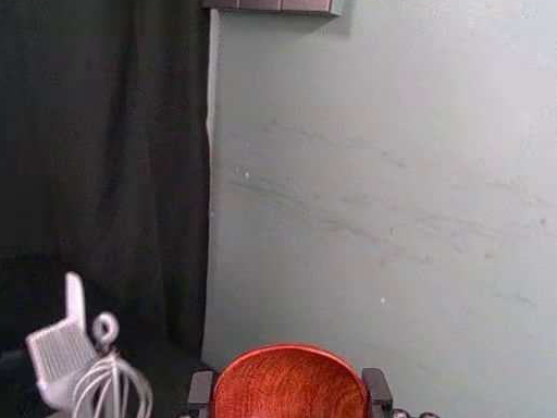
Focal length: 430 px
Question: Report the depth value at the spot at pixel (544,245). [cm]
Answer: It's about 58.8cm away.

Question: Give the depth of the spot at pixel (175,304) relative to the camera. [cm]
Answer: Maybe 97.3cm.

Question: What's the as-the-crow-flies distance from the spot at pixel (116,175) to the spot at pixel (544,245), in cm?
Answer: About 72.0cm, straight-line.

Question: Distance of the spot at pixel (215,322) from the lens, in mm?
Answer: The camera is 1020mm from the spot at pixel (215,322).

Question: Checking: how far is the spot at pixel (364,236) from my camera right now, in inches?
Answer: Roughly 29.2in from the viewpoint.

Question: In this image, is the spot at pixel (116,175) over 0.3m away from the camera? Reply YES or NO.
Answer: YES

